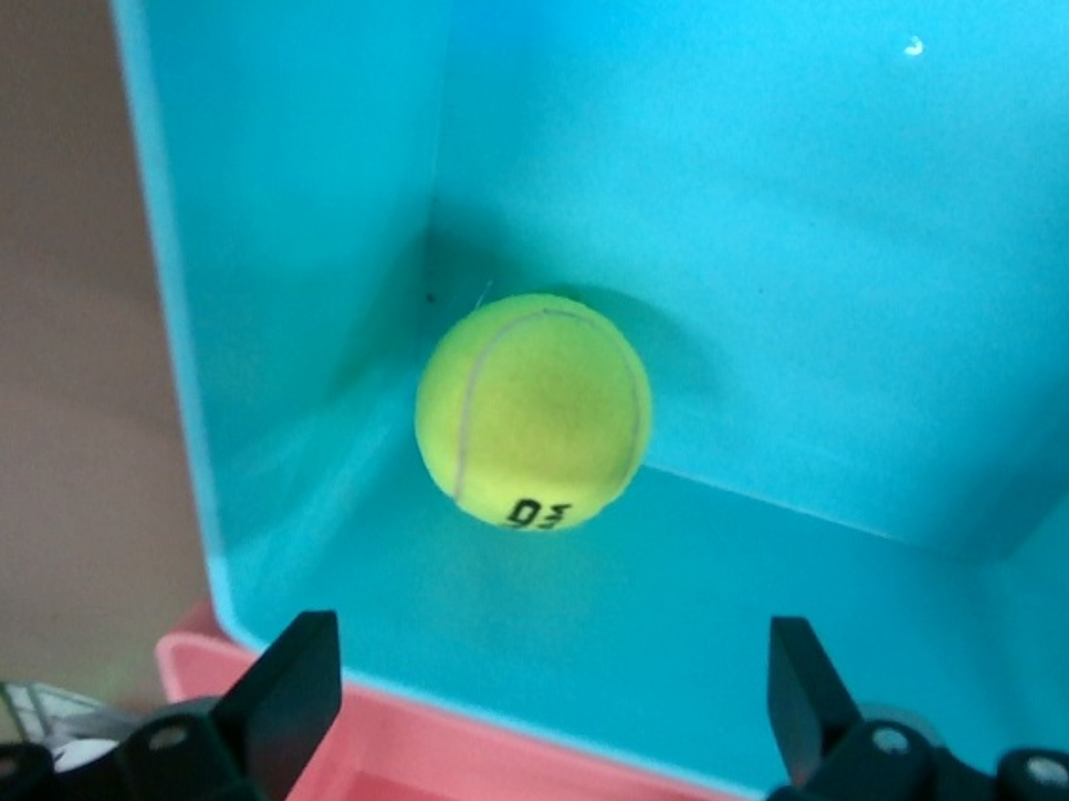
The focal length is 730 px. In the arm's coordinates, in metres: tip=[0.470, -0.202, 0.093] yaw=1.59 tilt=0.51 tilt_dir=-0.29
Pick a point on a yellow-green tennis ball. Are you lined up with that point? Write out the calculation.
Yellow-green tennis ball: pixel (537, 410)
Where the gripper would land: (594, 493)
Offset right in the image: about -0.015 m
Offset up in the image: about 0.025 m
Image right, in the arm's axes = (cos(yaw), sin(yaw)) = (cos(1.59), sin(1.59)) = (-0.019, 1.000)
Image up, in the arm's axes = (-sin(yaw), cos(yaw)) = (-1.000, -0.019)
Move = offset right * image right + offset up * image up = -0.015 * (-0.019, 1.000) + 0.025 * (-1.000, -0.019) = (-0.025, -0.015) m
Goal = tip + move = (0.470, -0.202) + (-0.025, -0.015) = (0.445, -0.217) m
Length of the move = sqrt((-0.025)^2 + (-0.015)^2) = 0.029 m
Lined up (within 0.02 m)? 0.029 >= 0.02, so no
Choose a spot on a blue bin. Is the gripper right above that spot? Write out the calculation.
Blue bin: pixel (756, 155)
Where the gripper would land: (594, 493)
Offset right in the image: about 0.036 m
Offset up in the image: about 0.079 m
Image right, in the arm's axes = (cos(yaw), sin(yaw)) = (cos(1.59), sin(1.59)) = (-0.019, 1.000)
Image up, in the arm's axes = (-sin(yaw), cos(yaw)) = (-1.000, -0.019)
Move = offset right * image right + offset up * image up = 0.036 * (-0.019, 1.000) + 0.079 * (-1.000, -0.019) = (-0.080, 0.034) m
Goal = tip + move = (0.470, -0.202) + (-0.080, 0.034) = (0.390, -0.168) m
Length of the move = sqrt((-0.080)^2 + 0.034^2) = 0.087 m
Lined up (within 0.02 m)? 0.087 >= 0.02, so no
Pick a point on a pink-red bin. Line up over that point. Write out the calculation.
Pink-red bin: pixel (473, 769)
Where the gripper would land: (594, 493)
Offset right in the image: about -0.089 m
Offset up in the image: about -0.290 m
Image right, in the arm's axes = (cos(yaw), sin(yaw)) = (cos(1.59), sin(1.59)) = (-0.019, 1.000)
Image up, in the arm's axes = (-sin(yaw), cos(yaw)) = (-1.000, -0.019)
Move = offset right * image right + offset up * image up = -0.089 * (-0.019, 1.000) + (-0.290) * (-1.000, -0.019) = (0.292, -0.083) m
Goal = tip + move = (0.470, -0.202) + (0.292, -0.083) = (0.762, -0.285) m
Length of the move = sqrt(0.292^2 + (-0.083)^2) = 0.304 m
Lined up before the move (within 0.02 m)? 0.304 >= 0.02, so no
